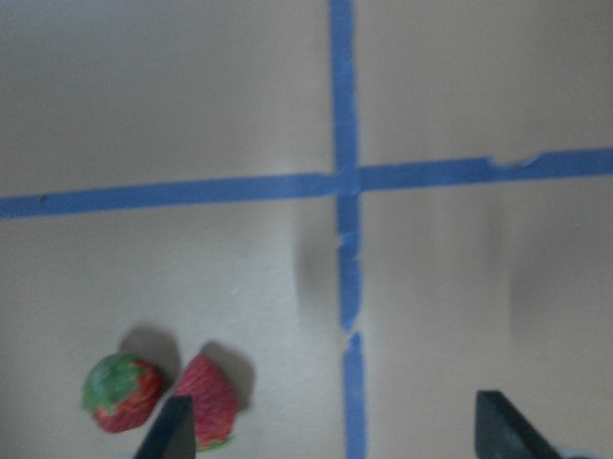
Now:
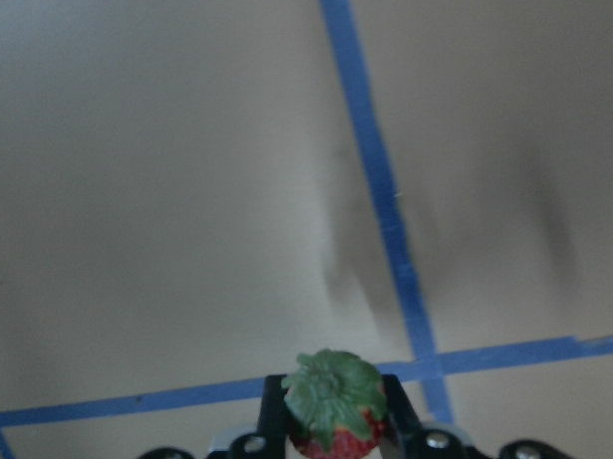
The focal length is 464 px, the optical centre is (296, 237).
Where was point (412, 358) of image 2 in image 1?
[332, 170]
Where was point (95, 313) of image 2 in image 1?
[17, 93]
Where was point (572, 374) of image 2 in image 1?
[482, 200]
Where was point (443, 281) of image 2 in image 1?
[374, 86]
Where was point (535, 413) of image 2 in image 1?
[443, 241]
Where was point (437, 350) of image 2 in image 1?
[358, 163]
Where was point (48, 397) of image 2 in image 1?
out of view
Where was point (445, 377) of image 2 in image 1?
[360, 194]
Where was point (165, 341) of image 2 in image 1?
[86, 131]
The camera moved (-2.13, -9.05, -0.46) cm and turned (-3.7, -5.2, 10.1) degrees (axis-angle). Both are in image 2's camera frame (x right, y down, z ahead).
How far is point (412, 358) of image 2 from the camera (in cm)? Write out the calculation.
Match in image 1: (332, 170)
Lens distortion: small
With the camera's turn undone = (332, 170) rotated by (3.7, 5.2, -10.1) degrees = (360, 129)
Disparity in y = 129 - 358 = -229 px
Pixels from centre = 129 - 237 = -108 px
Depth = (focal length · move down - pixels from centre · move ahead) / disparity = (464 · (-9.05) - (-108) · (-0.46)) / (-229) = (-4199.2 - 49.68) / (-229) = -4248.88 / (-229) = 18.6 cm
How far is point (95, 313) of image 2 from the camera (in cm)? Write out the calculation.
Match in image 1: (17, 93)
Lens distortion: small
With the camera's turn undone = (17, 93) rotated by (3.7, 5.2, -10.1) degrees = (45, 114)
Disparity in y = 114 - 313 = -199 px
Pixels from centre = 114 - 237 = -123 px
Depth = (focal length · move down - pixels from centre · move ahead) / disparity = (464 · (-9.05) - (-123) · (-0.46)) / (-199) = (-4199.2 - 56.58) / (-199) = -4255.78 / (-199) = 21.4 cm
